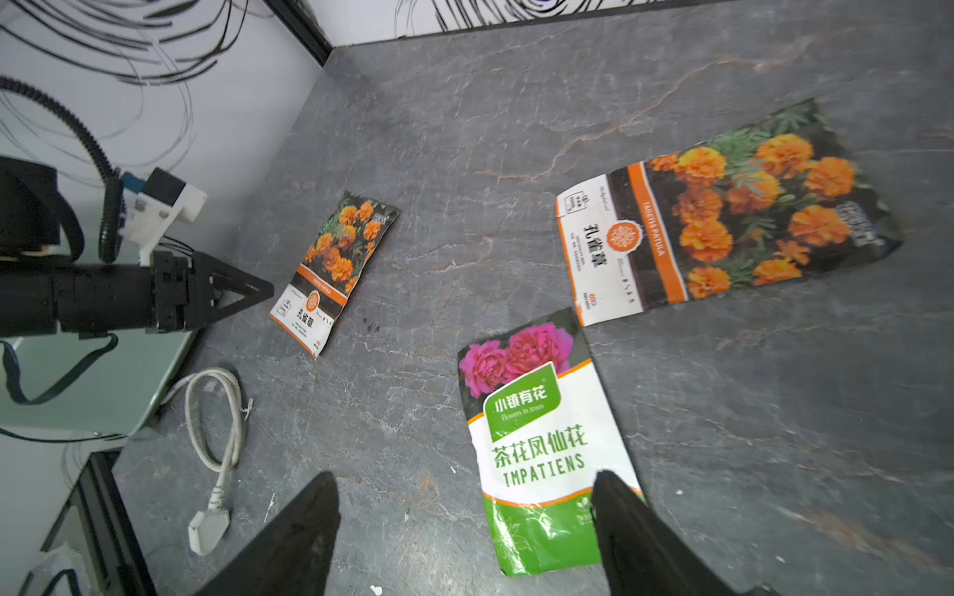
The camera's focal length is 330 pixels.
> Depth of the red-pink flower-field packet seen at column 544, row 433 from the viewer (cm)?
About 23.5 cm
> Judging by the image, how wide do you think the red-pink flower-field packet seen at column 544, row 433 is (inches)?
About 4.0 in
